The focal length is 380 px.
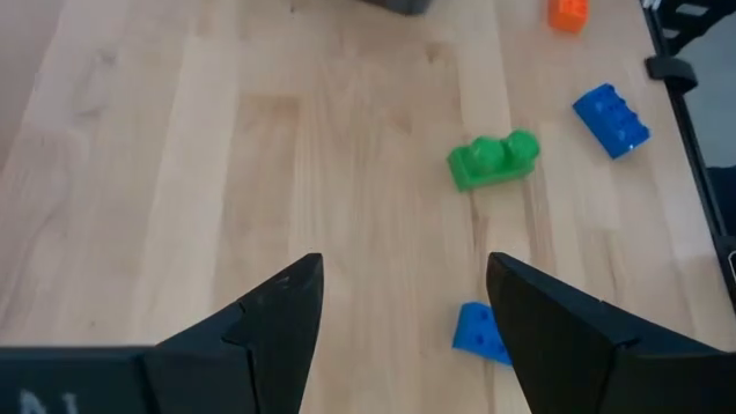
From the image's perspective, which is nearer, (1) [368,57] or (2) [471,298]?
(2) [471,298]

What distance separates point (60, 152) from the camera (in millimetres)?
258

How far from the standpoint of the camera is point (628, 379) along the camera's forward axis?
0.055 metres

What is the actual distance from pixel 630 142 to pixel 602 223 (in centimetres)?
7.8

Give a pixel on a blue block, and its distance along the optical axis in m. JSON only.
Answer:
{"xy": [478, 330], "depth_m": 0.248}

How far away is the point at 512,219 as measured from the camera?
0.302 metres

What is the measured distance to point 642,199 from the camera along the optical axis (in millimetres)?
332

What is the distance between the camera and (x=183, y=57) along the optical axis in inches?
11.78

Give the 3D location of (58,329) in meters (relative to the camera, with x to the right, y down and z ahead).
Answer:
(-0.186, 0.073, 0.224)

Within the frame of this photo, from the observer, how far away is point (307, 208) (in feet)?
0.904

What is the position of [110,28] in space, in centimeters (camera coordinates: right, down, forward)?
(-20.3, -14.1, 29.6)

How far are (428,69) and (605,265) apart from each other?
0.737 feet

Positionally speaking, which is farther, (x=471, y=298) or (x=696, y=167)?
(x=696, y=167)

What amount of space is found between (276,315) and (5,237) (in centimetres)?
26.8

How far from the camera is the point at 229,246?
0.257 m

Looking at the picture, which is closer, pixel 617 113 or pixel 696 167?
pixel 617 113

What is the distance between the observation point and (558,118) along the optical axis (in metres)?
0.346

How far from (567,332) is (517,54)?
1.176 feet
